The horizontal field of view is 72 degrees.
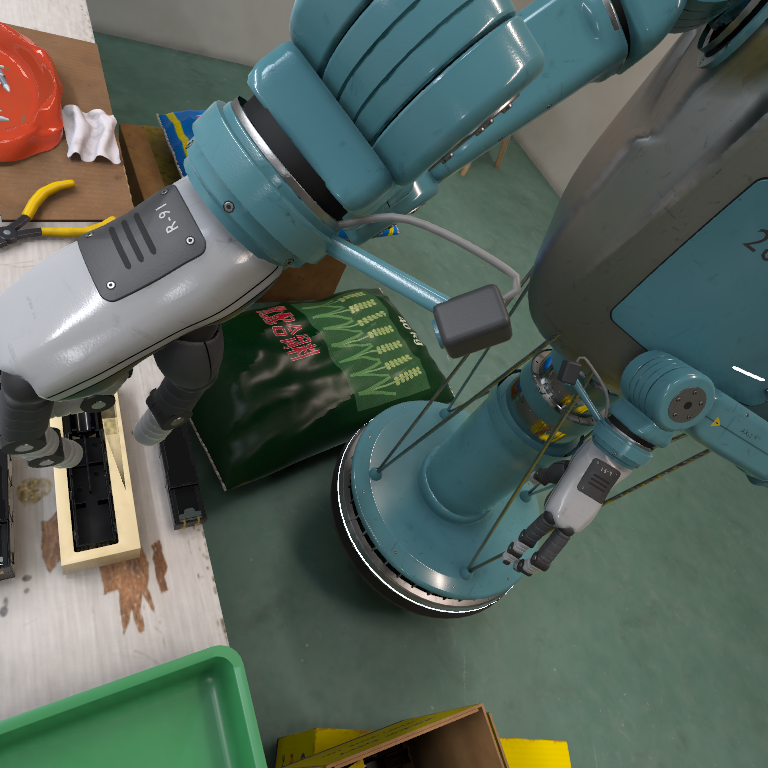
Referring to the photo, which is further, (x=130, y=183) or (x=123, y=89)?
(x=123, y=89)

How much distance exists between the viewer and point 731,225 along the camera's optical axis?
46.2cm

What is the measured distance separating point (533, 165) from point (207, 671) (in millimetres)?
3112

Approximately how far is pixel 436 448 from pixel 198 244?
37.92 inches

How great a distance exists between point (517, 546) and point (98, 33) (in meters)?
2.437

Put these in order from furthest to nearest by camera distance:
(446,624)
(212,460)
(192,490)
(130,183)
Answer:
1. (130,183)
2. (446,624)
3. (212,460)
4. (192,490)

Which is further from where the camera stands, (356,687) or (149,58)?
(149,58)

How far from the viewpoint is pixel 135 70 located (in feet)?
6.472

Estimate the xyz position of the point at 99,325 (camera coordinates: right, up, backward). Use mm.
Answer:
(-97, 20, -179)

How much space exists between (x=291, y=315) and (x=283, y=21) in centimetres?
164.1

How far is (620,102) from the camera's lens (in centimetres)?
249.0

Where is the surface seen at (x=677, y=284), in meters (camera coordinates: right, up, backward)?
(0.289, 0.098, -0.515)

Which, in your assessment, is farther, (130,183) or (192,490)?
(130,183)

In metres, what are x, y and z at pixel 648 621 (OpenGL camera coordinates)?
(0.730, -0.656, -1.444)

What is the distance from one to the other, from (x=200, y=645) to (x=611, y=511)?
1.541 meters

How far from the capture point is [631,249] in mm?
520

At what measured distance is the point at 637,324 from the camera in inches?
21.91

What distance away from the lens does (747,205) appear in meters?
0.447

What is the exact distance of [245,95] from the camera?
217.6 cm

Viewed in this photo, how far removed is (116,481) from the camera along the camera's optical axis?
37.3cm

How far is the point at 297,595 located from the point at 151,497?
812 millimetres

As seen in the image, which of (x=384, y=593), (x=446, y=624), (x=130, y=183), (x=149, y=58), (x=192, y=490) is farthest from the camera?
(x=149, y=58)

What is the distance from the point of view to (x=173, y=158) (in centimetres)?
131.1
